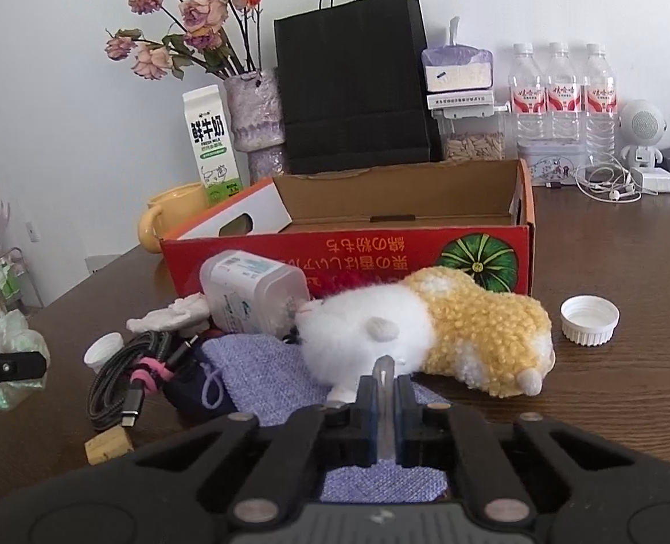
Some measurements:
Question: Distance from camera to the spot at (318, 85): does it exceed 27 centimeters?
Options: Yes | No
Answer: Yes

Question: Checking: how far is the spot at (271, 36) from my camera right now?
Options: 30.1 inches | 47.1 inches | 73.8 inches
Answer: 30.1 inches

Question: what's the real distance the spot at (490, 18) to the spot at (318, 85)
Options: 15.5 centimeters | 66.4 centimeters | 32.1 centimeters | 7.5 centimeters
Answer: 32.1 centimeters

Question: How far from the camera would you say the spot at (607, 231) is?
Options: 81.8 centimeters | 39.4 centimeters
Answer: 39.4 centimeters

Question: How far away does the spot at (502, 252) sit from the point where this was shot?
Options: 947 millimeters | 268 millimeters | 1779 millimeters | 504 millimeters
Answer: 268 millimeters

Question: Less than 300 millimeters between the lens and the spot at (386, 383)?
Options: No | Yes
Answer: Yes

